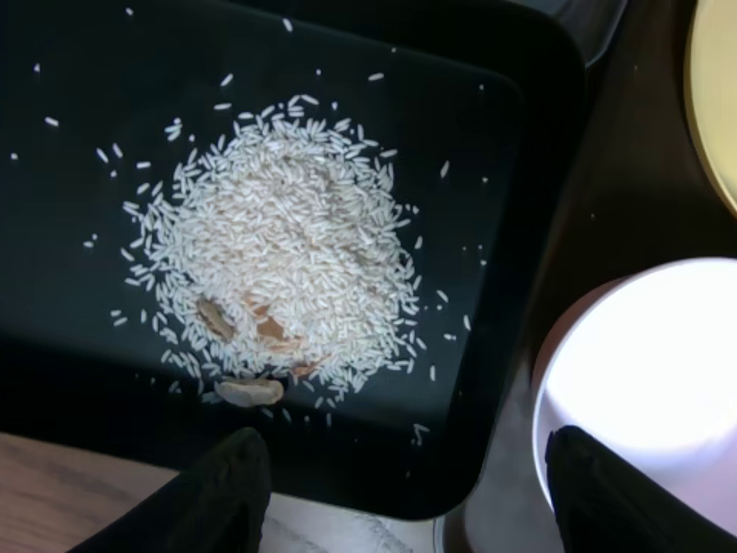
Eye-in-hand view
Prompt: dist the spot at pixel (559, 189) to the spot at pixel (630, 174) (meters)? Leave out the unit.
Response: 0.058

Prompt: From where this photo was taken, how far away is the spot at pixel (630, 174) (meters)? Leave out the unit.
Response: 0.202

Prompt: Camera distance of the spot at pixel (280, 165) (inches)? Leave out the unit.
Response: 8.0

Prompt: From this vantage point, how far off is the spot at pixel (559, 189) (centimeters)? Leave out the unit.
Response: 16.7

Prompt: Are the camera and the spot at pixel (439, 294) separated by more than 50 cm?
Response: No.

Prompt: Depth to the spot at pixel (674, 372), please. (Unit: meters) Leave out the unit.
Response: 0.208

